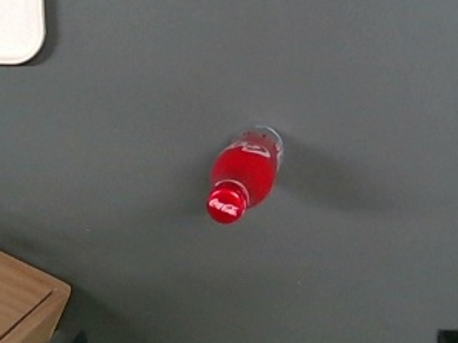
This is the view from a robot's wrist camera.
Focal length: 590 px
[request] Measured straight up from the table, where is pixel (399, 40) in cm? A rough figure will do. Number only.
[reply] 0
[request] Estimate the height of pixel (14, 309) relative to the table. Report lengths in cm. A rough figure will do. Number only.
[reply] 7
